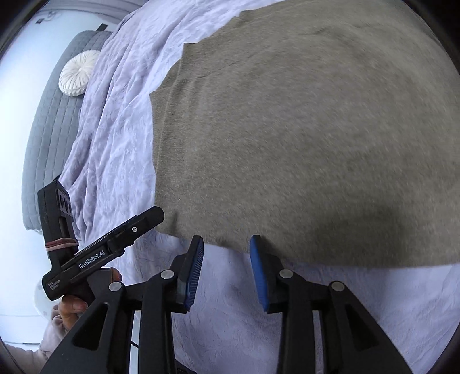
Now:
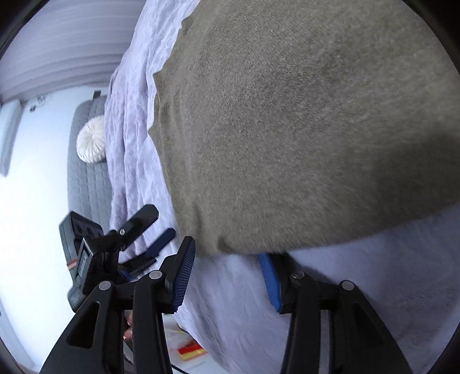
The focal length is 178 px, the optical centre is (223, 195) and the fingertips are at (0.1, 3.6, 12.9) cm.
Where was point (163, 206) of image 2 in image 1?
[135, 171]
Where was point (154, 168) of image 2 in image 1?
[138, 129]
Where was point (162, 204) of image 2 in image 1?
[135, 168]
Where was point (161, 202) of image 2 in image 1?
[134, 166]
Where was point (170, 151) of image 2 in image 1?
[171, 126]
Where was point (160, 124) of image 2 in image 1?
[170, 96]
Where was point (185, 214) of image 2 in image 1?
[167, 192]
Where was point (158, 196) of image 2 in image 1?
[133, 159]
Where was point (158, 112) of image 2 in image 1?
[172, 83]
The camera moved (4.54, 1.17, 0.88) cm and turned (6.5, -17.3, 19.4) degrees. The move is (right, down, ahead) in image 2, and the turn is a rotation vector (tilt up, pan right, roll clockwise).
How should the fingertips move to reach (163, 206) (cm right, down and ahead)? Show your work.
Match in image 1: (135, 171)
Lens distortion: too large to triangulate
Estimated depth ≈ 25.5 cm
Right of the camera ≈ -9.0 cm
Down from the camera ≈ 1.7 cm
Offset = (right, down, depth) - fingertips = (-9.0, 1.7, 25.5) - (0.1, 3.6, 12.9) = (-9.1, -1.9, 12.6) cm
Would closing now pinch that exact spot? no
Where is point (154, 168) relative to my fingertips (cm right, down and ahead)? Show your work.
Match in image 1: (138, 129)
Lens distortion: too large to triangulate
Estimated depth ≈ 27.2 cm
Right of the camera ≈ -11.2 cm
Down from the camera ≈ -4.4 cm
Offset = (right, down, depth) - fingertips = (-11.2, -4.4, 27.2) - (0.1, 3.6, 12.9) = (-11.3, -8.0, 14.3) cm
Would closing now pinch that exact spot? no
